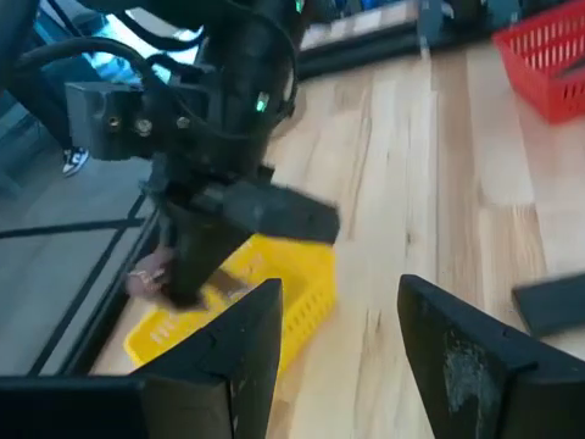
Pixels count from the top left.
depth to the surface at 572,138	34.5 centimetres
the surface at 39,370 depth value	171.0 centimetres
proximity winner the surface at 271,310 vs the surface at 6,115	the surface at 271,310
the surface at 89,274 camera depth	203.7 centimetres
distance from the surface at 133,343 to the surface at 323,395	15.4 centimetres
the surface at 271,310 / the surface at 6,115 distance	404.3 centimetres
